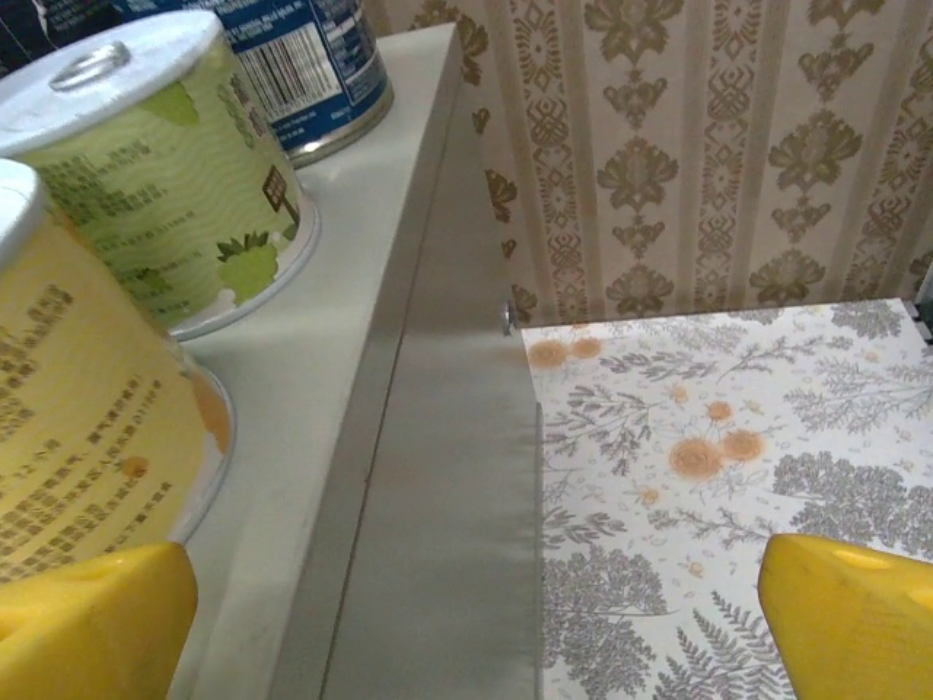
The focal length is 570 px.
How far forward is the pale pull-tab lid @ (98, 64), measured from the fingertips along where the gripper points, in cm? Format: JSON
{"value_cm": 10.2}

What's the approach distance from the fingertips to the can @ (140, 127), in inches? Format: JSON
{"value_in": 2.6}

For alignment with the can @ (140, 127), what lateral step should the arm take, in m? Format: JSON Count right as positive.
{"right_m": -0.075}

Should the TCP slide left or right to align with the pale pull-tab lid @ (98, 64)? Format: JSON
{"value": "left"}

